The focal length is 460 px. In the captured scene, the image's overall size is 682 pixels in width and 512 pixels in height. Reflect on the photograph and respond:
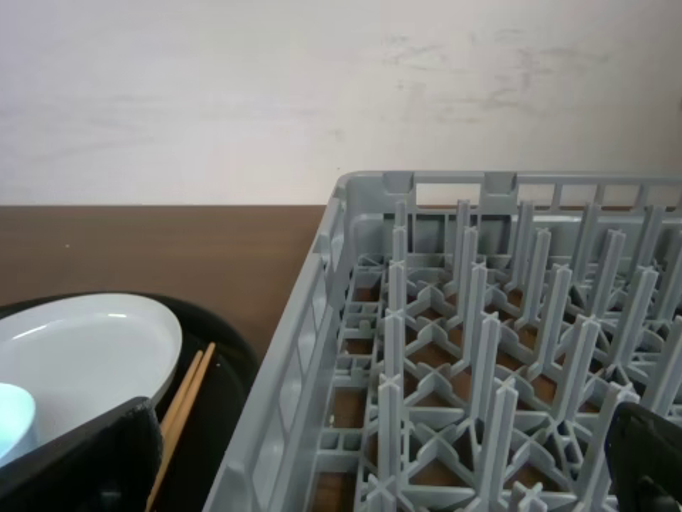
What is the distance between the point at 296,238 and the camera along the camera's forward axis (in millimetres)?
554

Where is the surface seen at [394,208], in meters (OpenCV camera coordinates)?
(0.053, -0.047, 0.452)

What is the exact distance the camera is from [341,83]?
0.560m

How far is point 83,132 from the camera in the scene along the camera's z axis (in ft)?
2.062

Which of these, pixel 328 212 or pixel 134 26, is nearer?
pixel 328 212

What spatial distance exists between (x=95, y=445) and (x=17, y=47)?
0.681 meters

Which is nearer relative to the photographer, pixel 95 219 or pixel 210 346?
pixel 210 346

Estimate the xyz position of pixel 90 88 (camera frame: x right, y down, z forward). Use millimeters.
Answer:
(-313, -210, 600)

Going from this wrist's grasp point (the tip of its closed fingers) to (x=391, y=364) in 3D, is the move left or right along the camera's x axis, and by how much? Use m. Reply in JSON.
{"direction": "right", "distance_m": 0.023}

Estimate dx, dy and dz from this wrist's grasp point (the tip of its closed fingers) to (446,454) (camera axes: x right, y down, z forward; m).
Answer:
(0.053, 0.079, 0.164)

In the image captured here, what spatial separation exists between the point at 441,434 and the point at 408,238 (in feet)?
0.772

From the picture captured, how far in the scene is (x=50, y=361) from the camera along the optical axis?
1.238 ft

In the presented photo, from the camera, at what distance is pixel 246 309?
435 millimetres

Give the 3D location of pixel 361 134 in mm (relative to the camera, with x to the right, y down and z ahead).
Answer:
(27, -154, 586)

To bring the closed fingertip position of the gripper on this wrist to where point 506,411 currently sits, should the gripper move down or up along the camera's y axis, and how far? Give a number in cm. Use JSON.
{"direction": "down", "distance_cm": 3.8}

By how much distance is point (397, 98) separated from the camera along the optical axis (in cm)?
56.0

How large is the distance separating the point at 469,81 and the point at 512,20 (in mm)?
79

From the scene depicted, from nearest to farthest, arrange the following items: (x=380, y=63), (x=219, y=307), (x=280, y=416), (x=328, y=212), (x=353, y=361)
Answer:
(x=280, y=416)
(x=353, y=361)
(x=328, y=212)
(x=219, y=307)
(x=380, y=63)

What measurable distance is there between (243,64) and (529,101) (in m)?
0.349

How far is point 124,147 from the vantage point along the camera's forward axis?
631 mm

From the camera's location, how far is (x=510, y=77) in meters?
0.533

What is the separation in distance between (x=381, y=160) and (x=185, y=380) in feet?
1.221

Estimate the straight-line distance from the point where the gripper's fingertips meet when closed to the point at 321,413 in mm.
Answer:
200

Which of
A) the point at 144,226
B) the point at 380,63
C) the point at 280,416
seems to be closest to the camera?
the point at 280,416

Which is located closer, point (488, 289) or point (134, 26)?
point (488, 289)

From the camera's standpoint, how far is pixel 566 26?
501mm

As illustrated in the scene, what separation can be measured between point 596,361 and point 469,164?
12.94 inches
